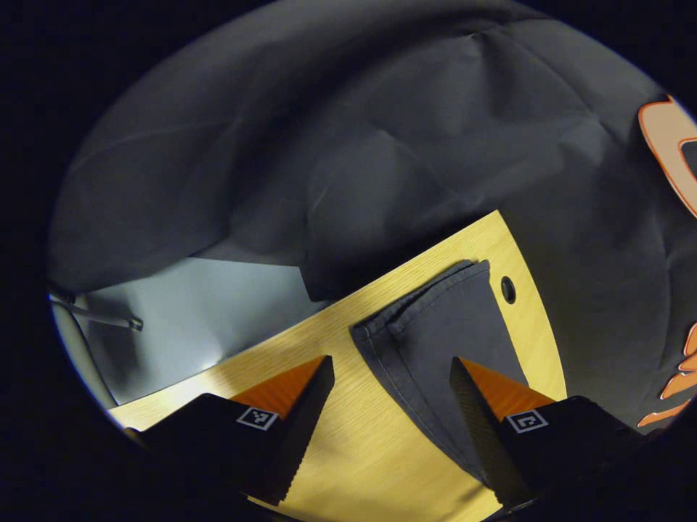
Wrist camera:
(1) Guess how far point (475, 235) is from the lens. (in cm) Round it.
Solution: 33 centimetres
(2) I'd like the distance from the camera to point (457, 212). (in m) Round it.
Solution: 0.43 metres
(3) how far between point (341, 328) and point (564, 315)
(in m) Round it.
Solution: 0.49 metres
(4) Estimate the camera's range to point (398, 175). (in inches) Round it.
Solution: 16 inches
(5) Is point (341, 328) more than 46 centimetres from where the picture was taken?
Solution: Nope
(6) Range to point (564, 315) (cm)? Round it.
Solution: 33 centimetres
